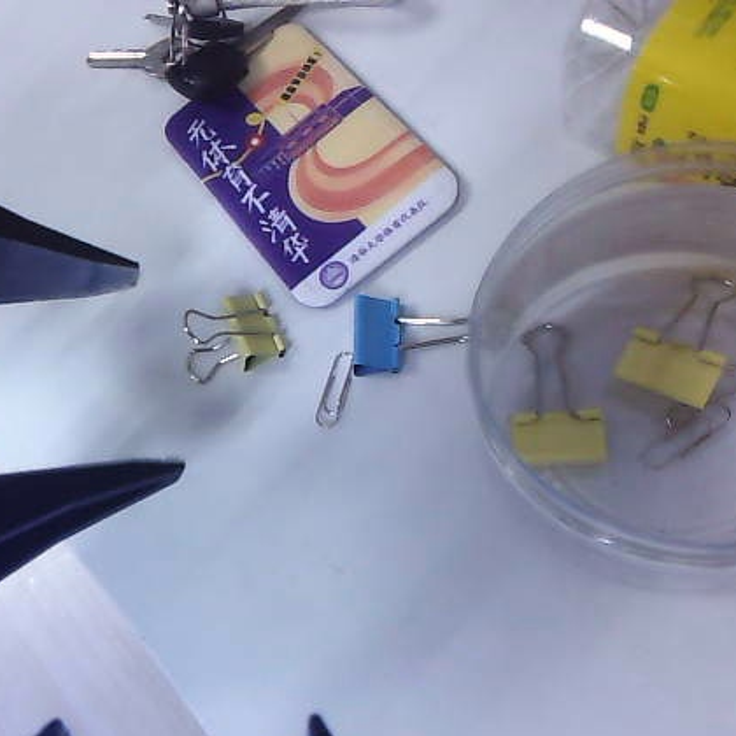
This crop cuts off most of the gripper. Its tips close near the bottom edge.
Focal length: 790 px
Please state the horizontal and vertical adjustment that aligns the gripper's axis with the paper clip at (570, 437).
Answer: 9.3 cm right; 4.3 cm down.
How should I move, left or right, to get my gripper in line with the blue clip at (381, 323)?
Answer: Right.
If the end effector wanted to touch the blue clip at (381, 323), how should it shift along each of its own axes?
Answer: 4.3 cm right; 3.0 cm down; 18.1 cm forward.
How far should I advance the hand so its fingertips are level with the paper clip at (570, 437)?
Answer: About 13.3 cm.
